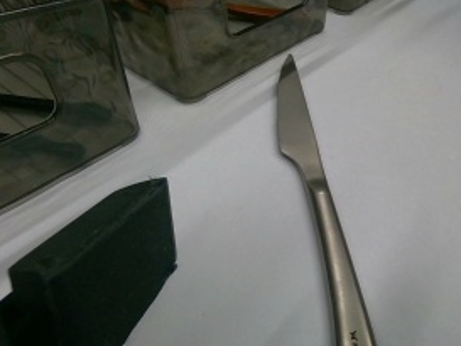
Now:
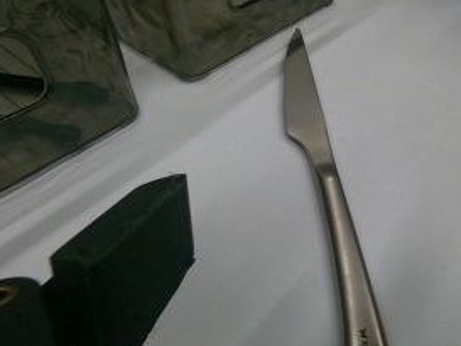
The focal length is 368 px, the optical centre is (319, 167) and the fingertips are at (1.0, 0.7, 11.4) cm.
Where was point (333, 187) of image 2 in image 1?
[324, 200]
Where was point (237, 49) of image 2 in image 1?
[233, 73]
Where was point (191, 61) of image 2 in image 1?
[189, 84]
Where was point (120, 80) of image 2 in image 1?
[123, 101]
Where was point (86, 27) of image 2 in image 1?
[93, 53]
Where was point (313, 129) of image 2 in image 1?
[305, 146]
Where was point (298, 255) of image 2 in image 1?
[290, 264]
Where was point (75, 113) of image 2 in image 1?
[79, 133]
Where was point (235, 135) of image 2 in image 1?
[231, 153]
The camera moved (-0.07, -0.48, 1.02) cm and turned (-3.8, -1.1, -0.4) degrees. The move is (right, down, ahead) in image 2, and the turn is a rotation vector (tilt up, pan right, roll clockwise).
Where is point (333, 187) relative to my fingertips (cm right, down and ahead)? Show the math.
In image 1: (324, 200)
Lens distortion: small
Corrected for the turn = (324, 200) rotated by (3.8, 1.1, 0.4) degrees = (331, 176)
Parallax in y = 176 - 187 = -11 px
Pixels from centre = 176 - 167 = 9 px
Depth = (focal length * move down - pixels from centre * move ahead) / parallax = (368 * (-0.48) - 9 * 1.02) / (-11) = (-176.64 - 9.18) / (-11) = -185.82 / (-11) = 16.9 cm
Right of the camera = (x - centre x) * depth / focal length = (333 - 319) * 16.9 / 368 = 0.6 cm
Down from the camera = (y - centre y) * depth / focal length = (187 - 167) * 16.9 / 368 = 0.9 cm
Offset = (right, down, depth) - fingertips = (0.6, 0.9, 16.9) - (1.0, 0.7, 11.4) = (-0.4, 0.2, 5.5) cm
Between the fingers? no
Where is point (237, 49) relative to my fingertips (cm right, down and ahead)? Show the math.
In image 1: (233, 73)
Lens distortion: small
Corrected for the turn = (233, 73) rotated by (3.8, 1.1, 0.4) degrees = (240, 46)
Parallax in x = 240 - 237 = 3 px, too small to triangulate
Depth ≈ 22.6 cm
Right of the camera = (x - centre x) * depth / focal length = (237 - 319) * 22.6 / 368 = -5.0 cm
Down from the camera = (y - centre y) * depth / focal length = (49 - 167) * 22.6 / 368 = -7.2 cm
Offset = (right, down, depth) - fingertips = (-5.0, -7.2, 22.6) - (1.0, 0.7, 11.4) = (-6.0, -7.9, 11.2) cm
Between the fingers? no
